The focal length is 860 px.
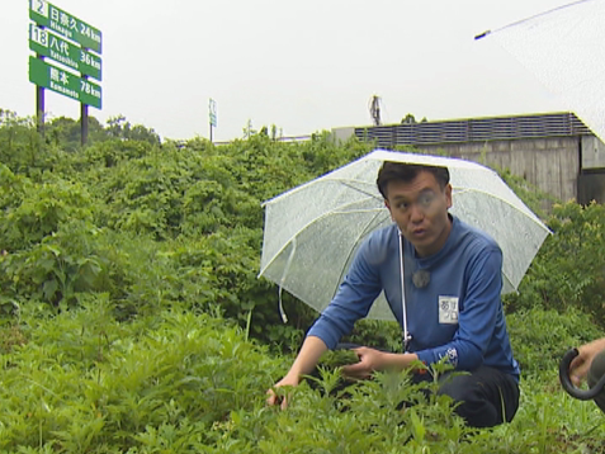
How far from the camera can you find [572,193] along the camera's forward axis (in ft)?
67.6

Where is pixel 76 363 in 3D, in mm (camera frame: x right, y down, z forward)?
(-1106, 685, 4370)

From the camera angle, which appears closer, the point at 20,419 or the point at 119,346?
the point at 20,419

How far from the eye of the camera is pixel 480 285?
3.71 metres

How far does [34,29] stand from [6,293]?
12.8 m

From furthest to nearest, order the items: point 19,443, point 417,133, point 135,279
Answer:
point 417,133 → point 135,279 → point 19,443

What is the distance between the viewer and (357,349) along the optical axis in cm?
343

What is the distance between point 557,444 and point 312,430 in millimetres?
1021

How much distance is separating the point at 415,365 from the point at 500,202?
5.52ft

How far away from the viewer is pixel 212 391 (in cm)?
357

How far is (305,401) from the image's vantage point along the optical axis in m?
2.99

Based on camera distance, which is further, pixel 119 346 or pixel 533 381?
pixel 533 381

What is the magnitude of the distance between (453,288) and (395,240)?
1.35 ft

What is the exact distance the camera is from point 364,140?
1391cm

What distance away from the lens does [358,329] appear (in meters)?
7.67

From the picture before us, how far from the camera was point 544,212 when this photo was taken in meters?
11.1

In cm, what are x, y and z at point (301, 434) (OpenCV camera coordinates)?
(0, 63, 256)

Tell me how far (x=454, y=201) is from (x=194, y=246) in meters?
3.03

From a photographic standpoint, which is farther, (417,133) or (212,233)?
(417,133)

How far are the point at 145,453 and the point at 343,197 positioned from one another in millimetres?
2104

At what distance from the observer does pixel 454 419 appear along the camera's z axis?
264 cm

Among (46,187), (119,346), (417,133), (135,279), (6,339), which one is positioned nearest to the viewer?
(119,346)

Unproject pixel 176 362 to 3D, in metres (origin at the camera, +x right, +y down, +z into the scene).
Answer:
(-0.55, 0.60, 3.85)
